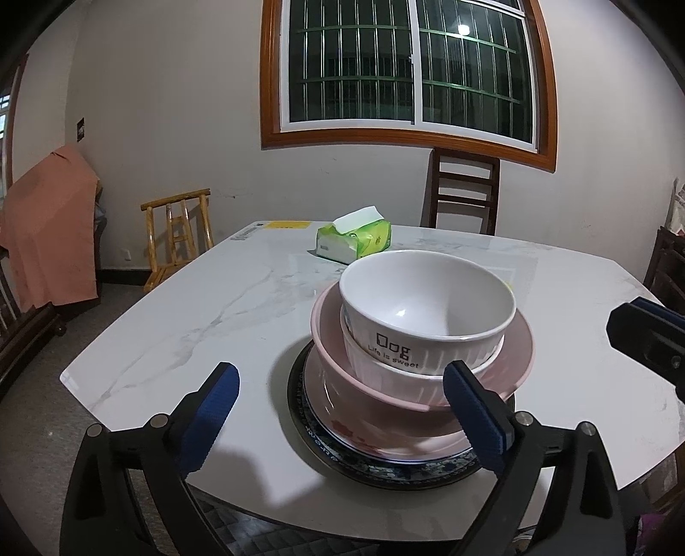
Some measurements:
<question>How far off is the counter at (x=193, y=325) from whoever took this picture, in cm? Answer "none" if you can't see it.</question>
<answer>33.3 cm</answer>
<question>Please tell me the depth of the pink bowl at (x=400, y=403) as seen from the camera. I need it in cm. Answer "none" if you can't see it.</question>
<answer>11.4 cm</answer>
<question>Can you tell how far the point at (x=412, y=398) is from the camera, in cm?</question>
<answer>13.9 cm</answer>
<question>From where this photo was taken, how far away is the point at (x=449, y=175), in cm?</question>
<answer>108.4 cm</answer>
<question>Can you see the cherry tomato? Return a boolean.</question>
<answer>False</answer>
